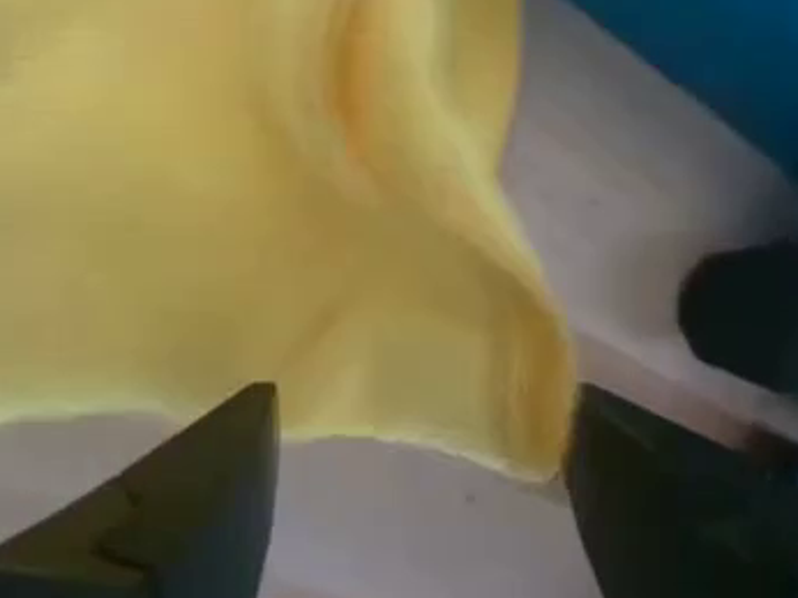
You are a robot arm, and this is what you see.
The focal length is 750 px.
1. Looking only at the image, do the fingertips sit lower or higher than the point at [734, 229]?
lower
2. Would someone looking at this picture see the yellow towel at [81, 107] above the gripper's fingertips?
yes
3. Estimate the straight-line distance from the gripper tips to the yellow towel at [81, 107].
8.6cm
